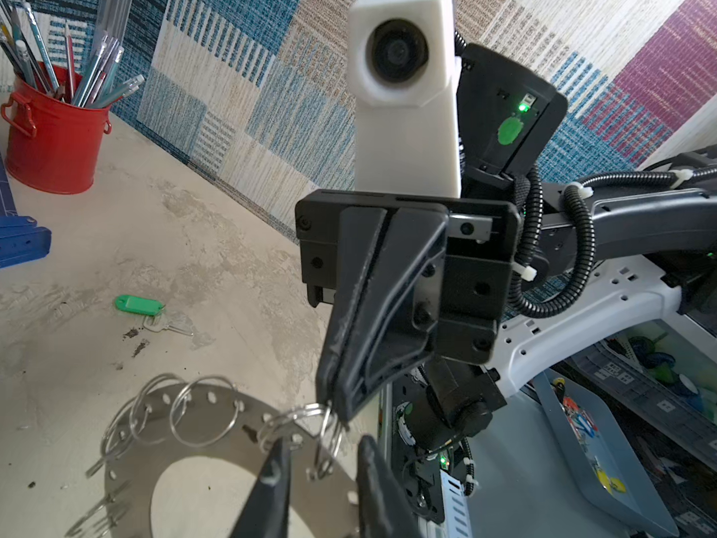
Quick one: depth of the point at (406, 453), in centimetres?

Looks like 44.1 centimetres.

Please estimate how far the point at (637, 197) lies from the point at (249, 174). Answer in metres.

Close to 0.609 metres.

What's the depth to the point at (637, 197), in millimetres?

About 305 millimetres.

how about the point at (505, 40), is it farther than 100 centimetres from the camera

Nope

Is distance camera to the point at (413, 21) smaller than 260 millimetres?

Yep

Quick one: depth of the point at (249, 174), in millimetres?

The depth is 682 millimetres.

